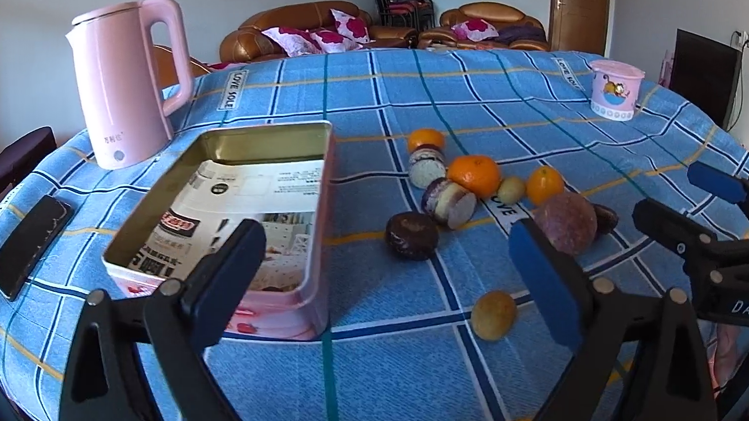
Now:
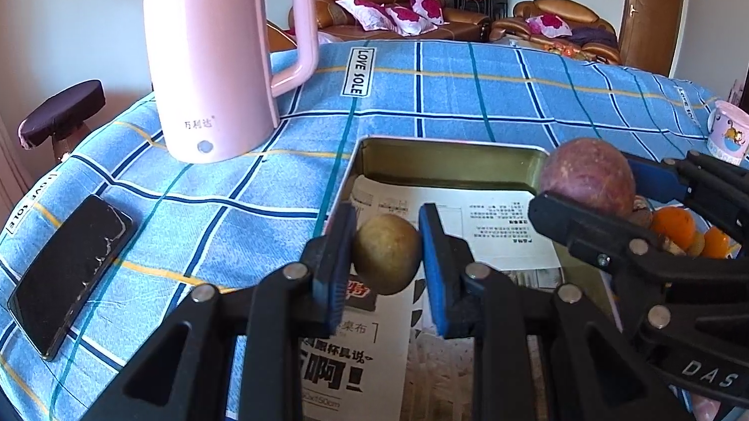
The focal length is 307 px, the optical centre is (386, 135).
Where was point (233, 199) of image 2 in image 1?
[131, 185]
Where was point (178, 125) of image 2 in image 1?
[100, 142]
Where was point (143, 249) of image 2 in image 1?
[76, 222]
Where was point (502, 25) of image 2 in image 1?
[428, 36]
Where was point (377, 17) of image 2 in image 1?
[300, 43]
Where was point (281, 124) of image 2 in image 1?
[175, 137]
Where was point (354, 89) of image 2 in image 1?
[227, 104]
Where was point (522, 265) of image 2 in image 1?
[302, 209]
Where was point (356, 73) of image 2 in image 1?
[230, 92]
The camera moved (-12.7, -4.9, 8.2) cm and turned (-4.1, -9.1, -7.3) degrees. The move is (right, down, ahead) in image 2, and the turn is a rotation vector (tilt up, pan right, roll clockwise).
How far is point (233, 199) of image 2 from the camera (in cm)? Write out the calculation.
In image 1: (131, 185)
Lens distortion: too large to triangulate
Depth ≈ 22.2 cm
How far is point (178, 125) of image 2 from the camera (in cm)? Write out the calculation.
In image 1: (100, 142)
Lens distortion: too large to triangulate
Depth ≈ 25.2 cm
